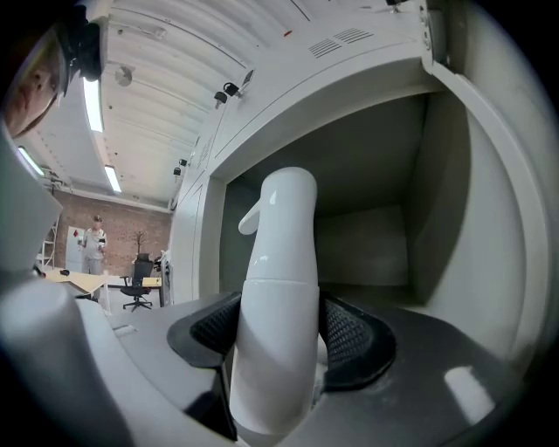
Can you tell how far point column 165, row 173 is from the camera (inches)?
It's roughly 81.9 in from the lens.
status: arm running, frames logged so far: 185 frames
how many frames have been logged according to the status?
185 frames
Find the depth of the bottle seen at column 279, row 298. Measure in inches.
2.6 in.
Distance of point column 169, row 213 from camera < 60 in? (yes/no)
no
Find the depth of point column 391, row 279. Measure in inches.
About 11.5 in.
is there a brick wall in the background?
yes, there is
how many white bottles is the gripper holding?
just one
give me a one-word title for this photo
gripping
